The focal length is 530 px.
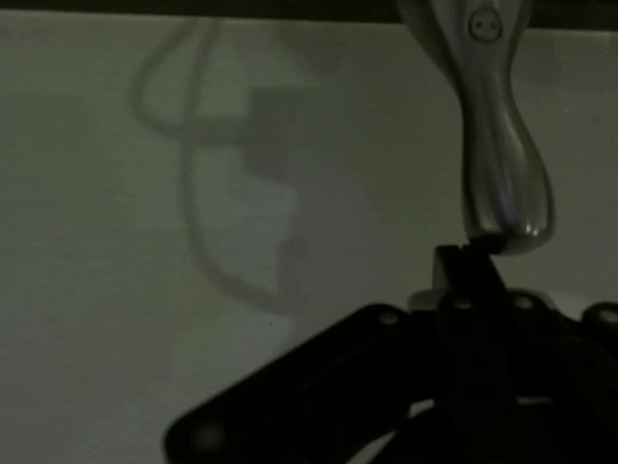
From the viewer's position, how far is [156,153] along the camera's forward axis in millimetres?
272

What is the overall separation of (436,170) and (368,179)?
3.6cm

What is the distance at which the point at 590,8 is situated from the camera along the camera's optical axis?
0.27 m

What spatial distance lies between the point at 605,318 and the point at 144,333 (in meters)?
0.20

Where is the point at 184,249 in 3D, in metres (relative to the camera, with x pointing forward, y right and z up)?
(0.265, -0.059, -0.008)

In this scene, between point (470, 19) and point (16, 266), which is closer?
point (470, 19)

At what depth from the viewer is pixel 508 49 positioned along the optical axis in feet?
0.52

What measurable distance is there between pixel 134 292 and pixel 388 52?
0.18 metres

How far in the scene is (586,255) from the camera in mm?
267

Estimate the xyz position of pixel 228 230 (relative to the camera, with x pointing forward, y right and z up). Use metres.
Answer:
(0.266, -0.039, 0.001)

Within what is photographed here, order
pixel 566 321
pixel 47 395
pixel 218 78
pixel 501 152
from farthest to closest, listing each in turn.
pixel 218 78 → pixel 47 395 → pixel 501 152 → pixel 566 321

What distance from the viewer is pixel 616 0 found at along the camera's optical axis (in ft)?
0.85

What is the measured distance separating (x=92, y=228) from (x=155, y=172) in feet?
0.13

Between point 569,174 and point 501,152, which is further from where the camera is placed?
point 569,174

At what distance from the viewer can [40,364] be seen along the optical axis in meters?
0.26

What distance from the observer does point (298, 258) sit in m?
0.26

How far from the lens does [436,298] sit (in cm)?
14.0
